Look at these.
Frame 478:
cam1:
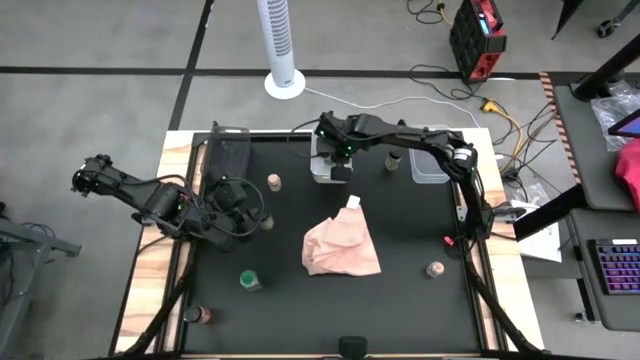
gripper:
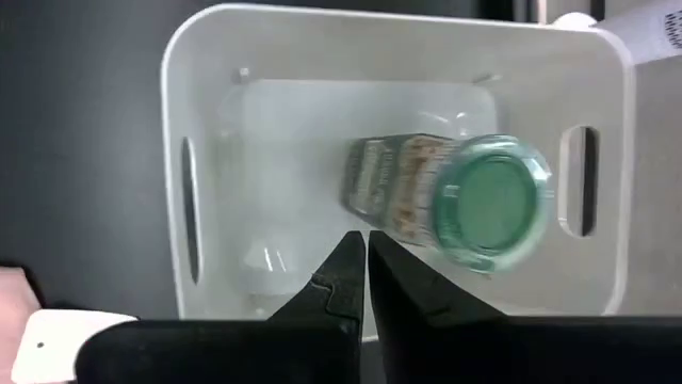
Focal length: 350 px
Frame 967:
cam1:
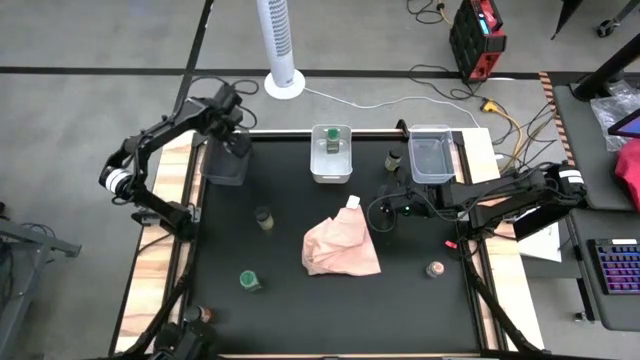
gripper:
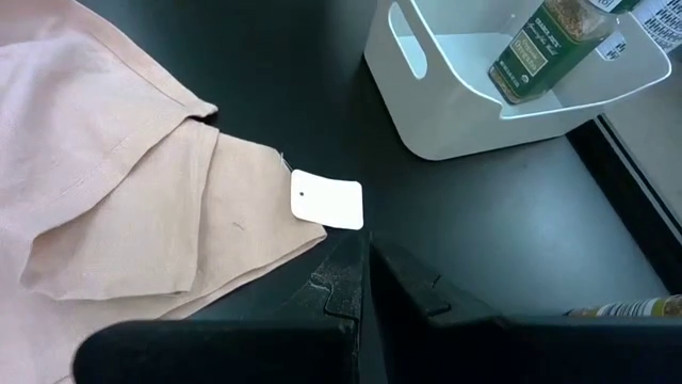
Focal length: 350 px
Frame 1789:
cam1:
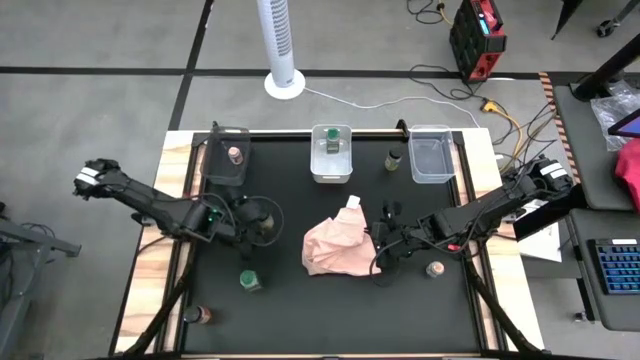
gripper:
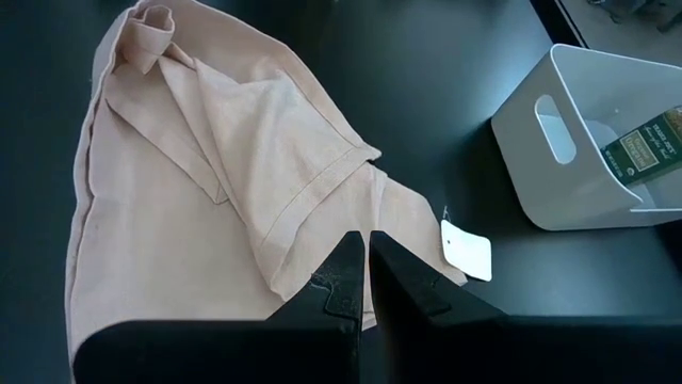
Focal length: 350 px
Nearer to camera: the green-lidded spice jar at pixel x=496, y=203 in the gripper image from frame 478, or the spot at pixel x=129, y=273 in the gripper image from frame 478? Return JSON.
{"estimate": "green-lidded spice jar at pixel x=496, y=203 in the gripper image from frame 478"}
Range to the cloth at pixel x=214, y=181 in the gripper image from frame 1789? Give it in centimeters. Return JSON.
{"estimate_cm": 21.0}
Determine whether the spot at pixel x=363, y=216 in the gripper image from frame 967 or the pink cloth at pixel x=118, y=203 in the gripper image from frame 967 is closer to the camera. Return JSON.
{"estimate": "pink cloth at pixel x=118, y=203 in the gripper image from frame 967"}
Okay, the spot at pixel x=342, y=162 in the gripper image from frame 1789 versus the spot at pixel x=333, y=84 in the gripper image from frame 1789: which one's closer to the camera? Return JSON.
{"estimate": "spot at pixel x=342, y=162 in the gripper image from frame 1789"}
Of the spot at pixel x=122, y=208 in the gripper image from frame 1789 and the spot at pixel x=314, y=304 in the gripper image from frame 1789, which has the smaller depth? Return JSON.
{"estimate": "spot at pixel x=314, y=304 in the gripper image from frame 1789"}
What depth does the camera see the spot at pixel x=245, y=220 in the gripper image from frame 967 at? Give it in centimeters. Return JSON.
{"estimate_cm": 20.3}
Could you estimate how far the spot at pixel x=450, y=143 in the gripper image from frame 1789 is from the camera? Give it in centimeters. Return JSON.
{"estimate_cm": 30.7}
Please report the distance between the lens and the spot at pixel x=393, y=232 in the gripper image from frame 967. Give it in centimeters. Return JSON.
{"estimate_cm": 23.0}
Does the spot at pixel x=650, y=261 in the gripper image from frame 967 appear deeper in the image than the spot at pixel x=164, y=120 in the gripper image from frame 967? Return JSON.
{"estimate": true}
